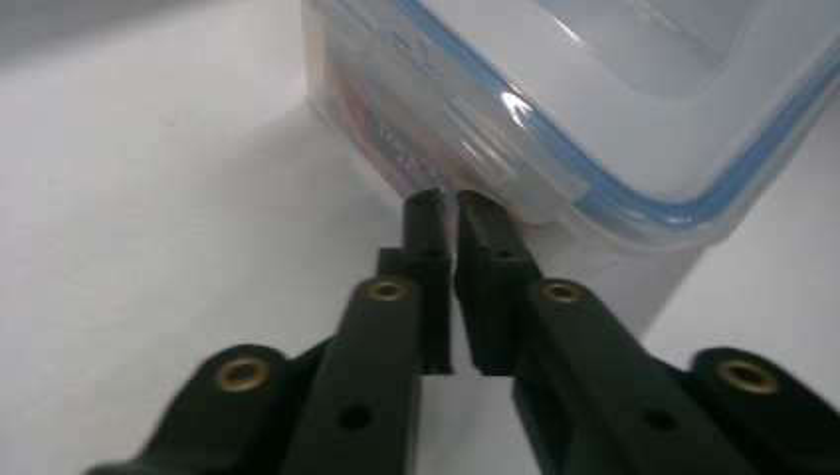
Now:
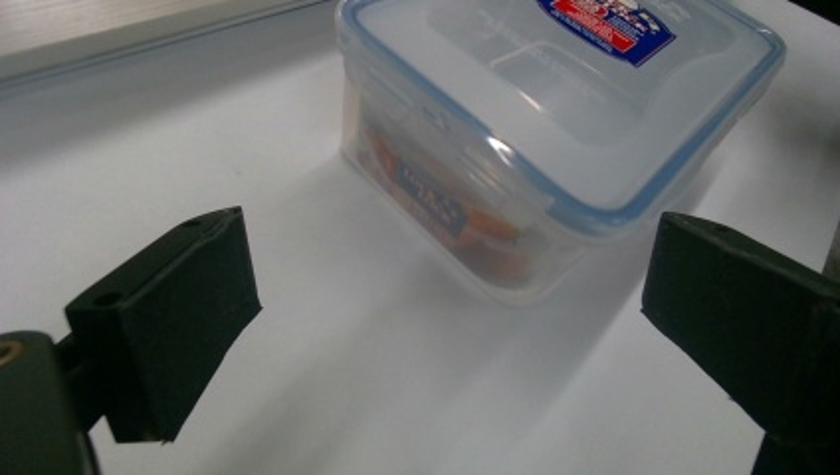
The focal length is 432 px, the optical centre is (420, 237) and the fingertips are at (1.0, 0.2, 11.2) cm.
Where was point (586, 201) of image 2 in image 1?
[638, 188]
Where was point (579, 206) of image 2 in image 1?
[626, 195]
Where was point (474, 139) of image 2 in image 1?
[468, 83]
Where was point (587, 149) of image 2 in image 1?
[644, 103]
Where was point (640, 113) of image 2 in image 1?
[721, 56]
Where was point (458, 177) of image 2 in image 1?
[444, 140]
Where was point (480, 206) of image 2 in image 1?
[475, 184]
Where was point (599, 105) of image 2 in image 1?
[663, 37]
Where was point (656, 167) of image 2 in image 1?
[743, 138]
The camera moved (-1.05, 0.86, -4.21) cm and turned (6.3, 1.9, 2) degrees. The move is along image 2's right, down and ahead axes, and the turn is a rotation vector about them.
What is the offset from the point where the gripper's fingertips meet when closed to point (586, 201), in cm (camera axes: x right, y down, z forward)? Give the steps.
Same point in image 1: (638, 188)
Lens distortion: small
With the camera's turn undone = (638, 188) rotated by (-6.3, -1.9, -2) degrees = (618, 229)
Parallax in x = 618 - 586 = 32 px
Pixels from centre = 618 - 420 = 198 px
Depth = (focal length * move right - pixels from centre * move ahead) / parallax = (432 * (-1.05) - 198 * (-4.21)) / 32 = (-453.6 - (-833.58)) / 32 = 379.98 / 32 = 11.9 cm
Right of the camera = (x - centre x) * depth / focal length = (586 - 420) * 11.9 / 432 = 4.6 cm
Down from the camera = (y - centre y) * depth / focal length = (201 - 237) * 11.9 / 432 = -1.0 cm
From the fingertips = (right, down, depth) - fingertips = (4.6, -1.0, 11.9) - (1.0, 0.2, 11.2) = (3.6, -1.2, 0.7) cm
If I closed now, would that point be between the fingertips? maybe
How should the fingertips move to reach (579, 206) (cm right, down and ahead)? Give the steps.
Same point in image 1: (626, 195)
Lens distortion: small
With the camera's turn undone = (626, 195) rotated by (-6.3, -1.9, -2) degrees = (607, 236)
Parallax in y = 236 - 206 = 30 px
Pixels from centre = 236 - 237 = -1 px
Depth = (focal length * move down - pixels from centre * move ahead) / parallax = (432 * 0.86 - (-1) * (-4.21)) / 30 = (371.52 - 4.21) / 30 = 367.31 / 30 = 12.2 cm
Right of the camera = (x - centre x) * depth / focal length = (579 - 420) * 12.2 / 432 = 4.5 cm
Down from the camera = (y - centre y) * depth / focal length = (206 - 237) * 12.2 / 432 = -0.9 cm
From the fingertips = (right, down, depth) - fingertips = (4.5, -0.9, 12.2) - (1.0, 0.2, 11.2) = (3.5, -1.1, 1.0) cm
If I closed now, would that point be between the fingertips? maybe
